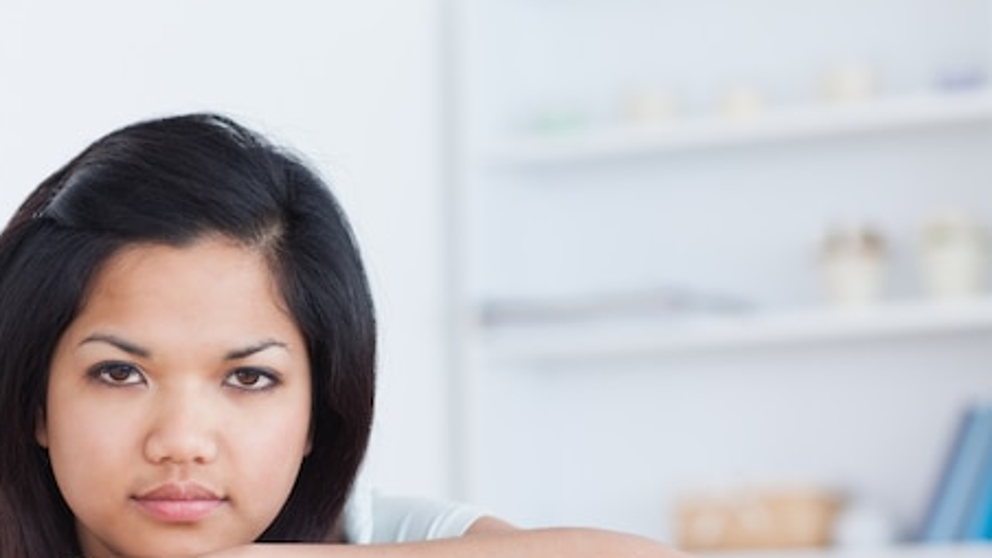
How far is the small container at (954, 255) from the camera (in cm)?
374.4
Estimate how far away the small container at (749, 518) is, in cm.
388.3
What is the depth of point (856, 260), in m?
3.824
